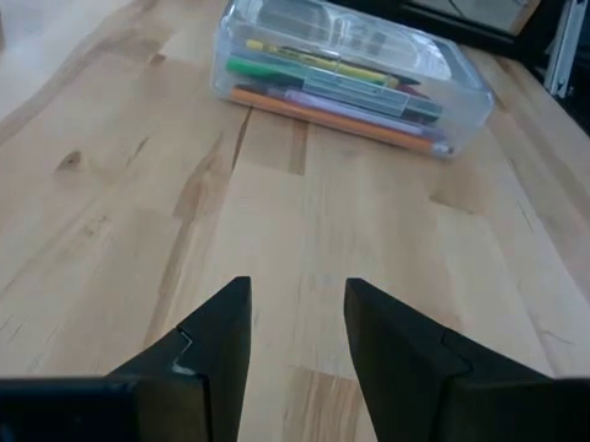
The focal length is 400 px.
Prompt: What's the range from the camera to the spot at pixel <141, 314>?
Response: 15.7 cm.

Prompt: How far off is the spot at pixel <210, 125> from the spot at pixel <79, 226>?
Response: 12.5 cm.

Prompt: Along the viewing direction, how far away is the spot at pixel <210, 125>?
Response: 27.4 cm.

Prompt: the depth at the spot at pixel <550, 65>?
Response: 61.6 cm.

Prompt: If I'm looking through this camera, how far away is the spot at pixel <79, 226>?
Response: 17.8 cm.

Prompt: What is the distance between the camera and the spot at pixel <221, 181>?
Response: 23.4 cm.

